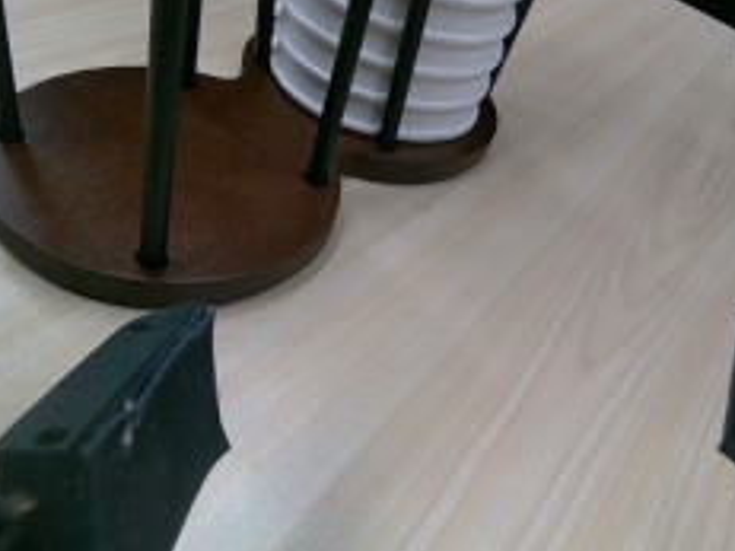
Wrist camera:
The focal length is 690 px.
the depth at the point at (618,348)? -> 228 millimeters
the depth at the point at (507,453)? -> 187 millimeters
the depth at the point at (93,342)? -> 180 millimeters
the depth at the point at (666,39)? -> 458 millimeters
